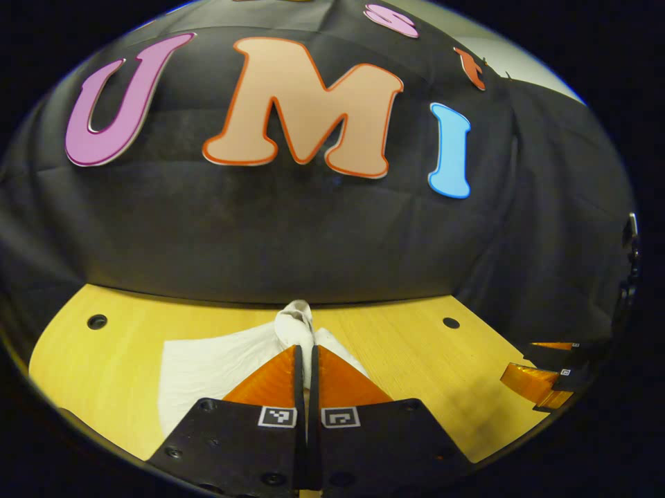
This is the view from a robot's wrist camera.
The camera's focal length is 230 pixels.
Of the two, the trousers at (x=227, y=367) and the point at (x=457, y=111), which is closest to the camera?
The trousers at (x=227, y=367).
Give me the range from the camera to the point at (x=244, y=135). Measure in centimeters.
About 24.9 cm.
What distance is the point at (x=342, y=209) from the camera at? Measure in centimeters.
About 35.8 cm.
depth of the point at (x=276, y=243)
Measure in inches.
About 13.9 in.
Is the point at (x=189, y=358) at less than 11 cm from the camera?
No.
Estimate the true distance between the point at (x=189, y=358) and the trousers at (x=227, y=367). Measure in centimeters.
About 6.8 cm.
